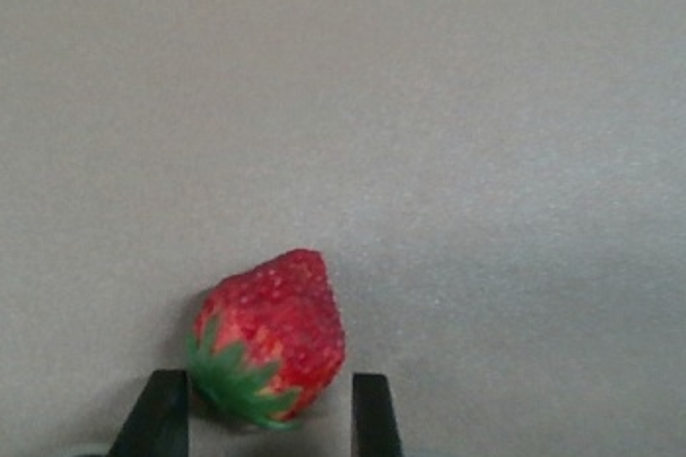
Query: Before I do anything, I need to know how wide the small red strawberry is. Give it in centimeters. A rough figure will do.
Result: Approximately 3 centimeters.
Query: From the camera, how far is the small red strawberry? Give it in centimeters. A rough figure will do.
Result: Approximately 14 centimeters.
